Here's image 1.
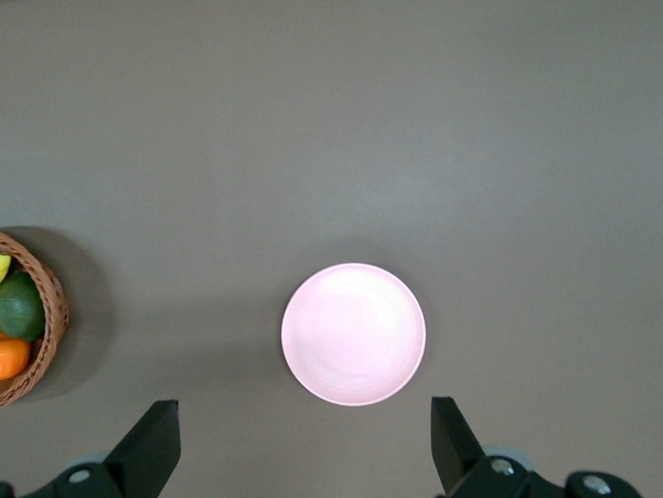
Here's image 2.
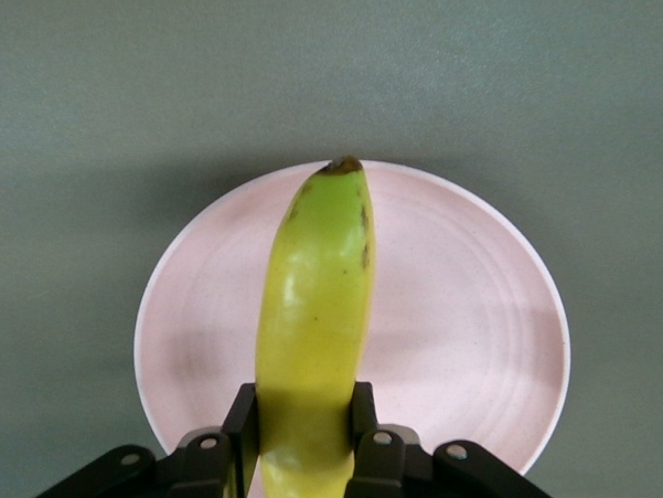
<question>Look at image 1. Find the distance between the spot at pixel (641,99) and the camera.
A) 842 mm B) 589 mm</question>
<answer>B)</answer>
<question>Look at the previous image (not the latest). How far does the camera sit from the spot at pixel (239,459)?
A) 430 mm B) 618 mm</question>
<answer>B)</answer>
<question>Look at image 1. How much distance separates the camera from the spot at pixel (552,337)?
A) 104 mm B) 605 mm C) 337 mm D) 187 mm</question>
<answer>B)</answer>
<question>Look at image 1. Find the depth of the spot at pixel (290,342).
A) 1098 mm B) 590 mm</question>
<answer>B)</answer>
